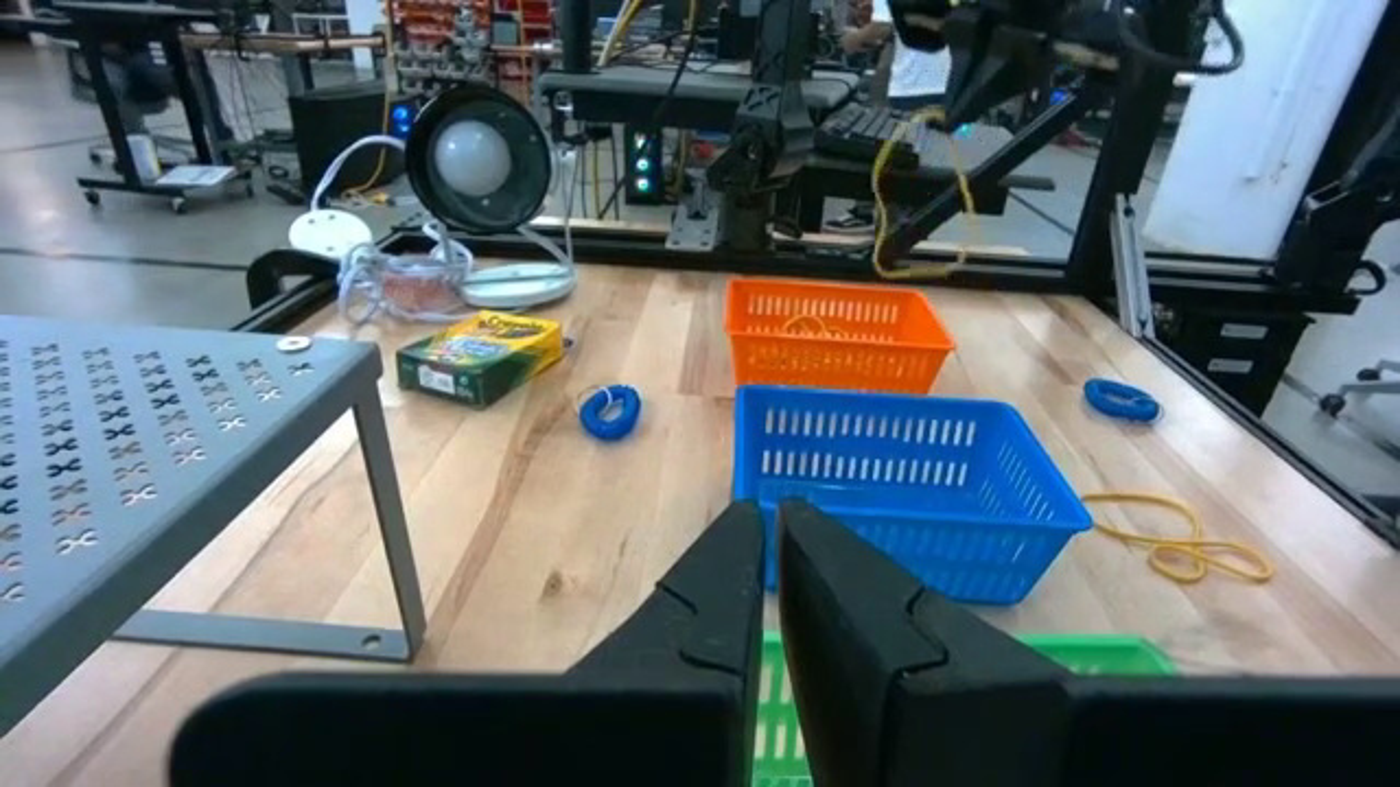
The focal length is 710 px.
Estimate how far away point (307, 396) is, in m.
0.195
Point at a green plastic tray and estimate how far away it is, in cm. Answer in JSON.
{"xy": [1110, 654], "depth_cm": 23.5}
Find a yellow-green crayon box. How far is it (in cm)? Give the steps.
Pixel: (473, 361)
Edge pixels: (416, 389), (559, 324)
Size in pixels = √((559 - 416)² + (389 - 324)²) = 157 px
Physical size ≈ 11.1 cm
Depth = focal length · physical size / size in pixels = 710 · 11.1 / 157 = 50.2 cm
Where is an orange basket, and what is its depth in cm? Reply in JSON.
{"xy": [810, 337], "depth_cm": 46.0}
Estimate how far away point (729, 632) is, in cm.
6.4
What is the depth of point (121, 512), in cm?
14.8
